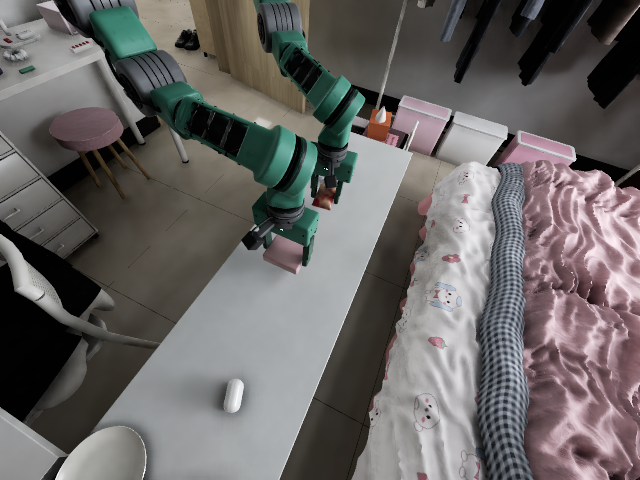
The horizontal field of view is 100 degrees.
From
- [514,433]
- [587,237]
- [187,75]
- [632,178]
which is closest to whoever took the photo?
[514,433]

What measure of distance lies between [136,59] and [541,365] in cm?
125.4

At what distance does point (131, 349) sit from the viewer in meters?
1.177

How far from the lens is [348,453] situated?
3.403 feet

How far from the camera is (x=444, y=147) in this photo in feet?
6.710

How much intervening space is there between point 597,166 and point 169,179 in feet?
10.564

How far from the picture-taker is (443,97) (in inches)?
88.31

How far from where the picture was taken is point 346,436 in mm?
1067

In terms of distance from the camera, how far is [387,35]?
2.092 m

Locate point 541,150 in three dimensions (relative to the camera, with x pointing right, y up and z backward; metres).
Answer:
(1.468, 0.593, -1.785)

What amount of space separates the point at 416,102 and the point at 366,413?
2016 mm

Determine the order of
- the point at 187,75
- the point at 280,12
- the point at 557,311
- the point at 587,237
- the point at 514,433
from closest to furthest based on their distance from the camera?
the point at 280,12
the point at 514,433
the point at 557,311
the point at 587,237
the point at 187,75

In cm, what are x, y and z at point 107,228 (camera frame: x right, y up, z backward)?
(-119.6, 6.5, -151.5)

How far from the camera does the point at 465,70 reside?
160.9cm

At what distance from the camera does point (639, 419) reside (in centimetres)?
68.3

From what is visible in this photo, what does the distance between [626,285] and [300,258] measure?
1161 millimetres

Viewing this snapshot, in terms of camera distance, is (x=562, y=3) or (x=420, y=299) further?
(x=562, y=3)

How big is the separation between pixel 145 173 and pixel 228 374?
1.648 metres

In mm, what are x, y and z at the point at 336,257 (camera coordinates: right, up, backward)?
(41, -44, -673)

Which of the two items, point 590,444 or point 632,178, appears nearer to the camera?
point 590,444

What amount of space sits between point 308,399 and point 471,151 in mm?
2099

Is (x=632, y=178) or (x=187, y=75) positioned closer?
(x=632, y=178)

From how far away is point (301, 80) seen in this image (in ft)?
1.889
